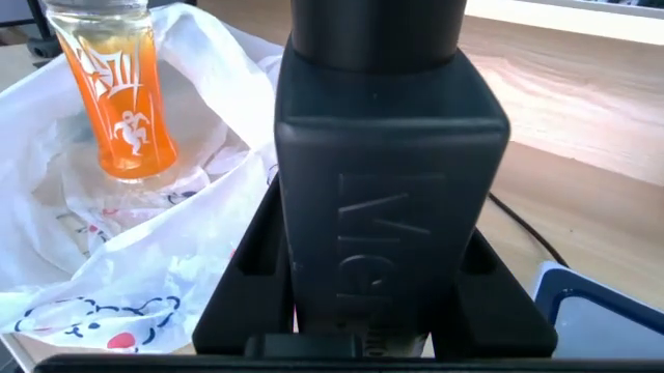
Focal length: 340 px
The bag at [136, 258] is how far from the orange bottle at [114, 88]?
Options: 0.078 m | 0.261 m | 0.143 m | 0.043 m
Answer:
0.143 m
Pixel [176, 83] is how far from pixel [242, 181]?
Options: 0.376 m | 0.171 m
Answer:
0.171 m
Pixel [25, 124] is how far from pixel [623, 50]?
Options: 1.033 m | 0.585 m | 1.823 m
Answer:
0.585 m
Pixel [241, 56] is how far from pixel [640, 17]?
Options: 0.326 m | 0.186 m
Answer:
0.326 m
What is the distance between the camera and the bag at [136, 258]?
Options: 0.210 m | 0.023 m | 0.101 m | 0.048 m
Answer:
0.210 m
